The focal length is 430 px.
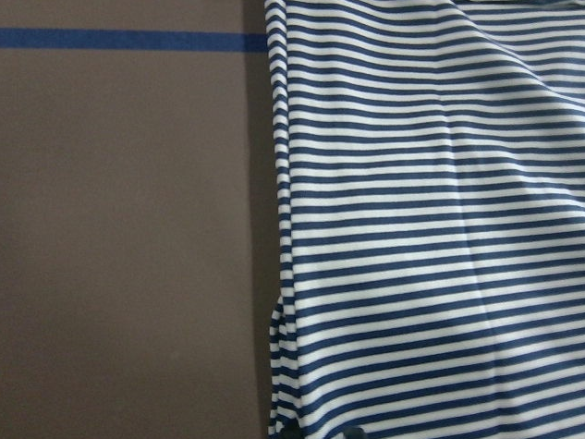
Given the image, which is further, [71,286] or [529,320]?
[529,320]

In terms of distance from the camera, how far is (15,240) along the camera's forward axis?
167mm

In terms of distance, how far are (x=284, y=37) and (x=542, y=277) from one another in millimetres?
164

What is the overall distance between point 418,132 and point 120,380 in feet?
0.549

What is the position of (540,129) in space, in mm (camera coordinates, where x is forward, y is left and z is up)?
(213, -123, 45)

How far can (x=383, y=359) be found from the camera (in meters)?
0.177

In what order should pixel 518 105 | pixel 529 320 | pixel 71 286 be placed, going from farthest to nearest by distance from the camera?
pixel 518 105
pixel 529 320
pixel 71 286

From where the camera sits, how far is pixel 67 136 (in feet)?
0.591

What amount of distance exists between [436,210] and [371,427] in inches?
3.83

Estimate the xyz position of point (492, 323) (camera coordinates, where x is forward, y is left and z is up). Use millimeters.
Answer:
(188, -87, -45)

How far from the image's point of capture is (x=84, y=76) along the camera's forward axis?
188 millimetres

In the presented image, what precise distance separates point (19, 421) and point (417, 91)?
0.218m

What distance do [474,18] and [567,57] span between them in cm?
5.3

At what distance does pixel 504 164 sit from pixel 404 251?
0.220 ft

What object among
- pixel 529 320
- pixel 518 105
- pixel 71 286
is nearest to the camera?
pixel 71 286

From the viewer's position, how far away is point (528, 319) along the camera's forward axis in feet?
0.633

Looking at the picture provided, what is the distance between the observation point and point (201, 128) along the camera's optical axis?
190mm

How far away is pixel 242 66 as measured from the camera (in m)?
0.200

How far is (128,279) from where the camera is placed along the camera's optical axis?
6.72 inches

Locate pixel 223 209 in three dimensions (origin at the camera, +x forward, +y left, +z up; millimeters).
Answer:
(183, 29, 4)

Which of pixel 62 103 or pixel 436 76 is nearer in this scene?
pixel 62 103

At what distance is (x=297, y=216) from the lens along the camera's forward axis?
0.183 m

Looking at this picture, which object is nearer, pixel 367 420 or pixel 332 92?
pixel 367 420
